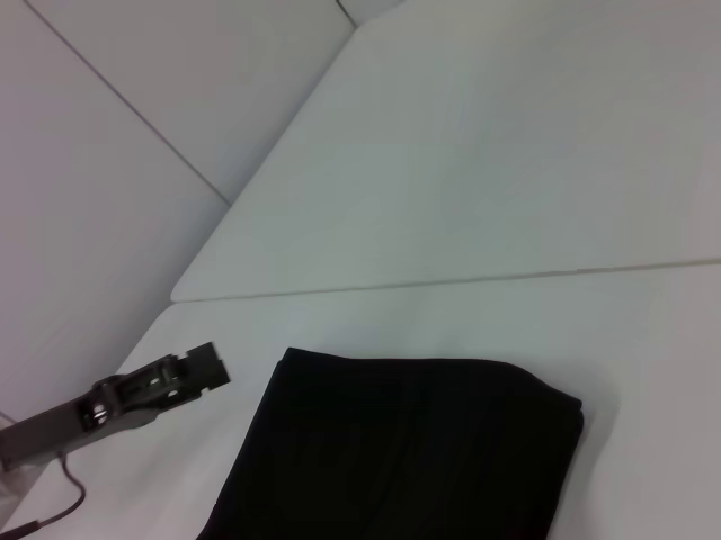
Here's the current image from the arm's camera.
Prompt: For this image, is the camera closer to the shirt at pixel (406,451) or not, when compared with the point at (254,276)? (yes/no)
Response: yes

